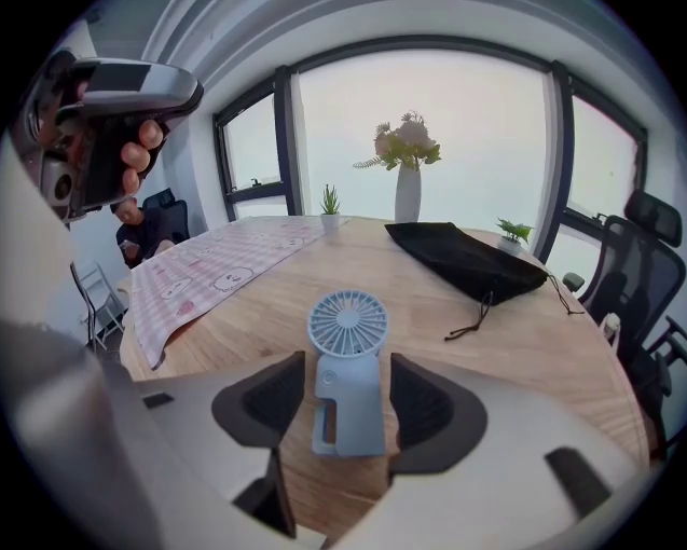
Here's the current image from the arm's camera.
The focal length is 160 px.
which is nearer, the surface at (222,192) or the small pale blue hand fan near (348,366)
The small pale blue hand fan near (348,366)
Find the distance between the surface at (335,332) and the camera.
About 13.1 centimeters
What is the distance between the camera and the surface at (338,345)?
About 12.2 centimeters
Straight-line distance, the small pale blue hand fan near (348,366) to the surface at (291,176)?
About 125.0 centimeters
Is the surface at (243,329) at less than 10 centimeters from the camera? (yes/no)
No
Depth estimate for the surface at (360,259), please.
About 32.5 centimeters
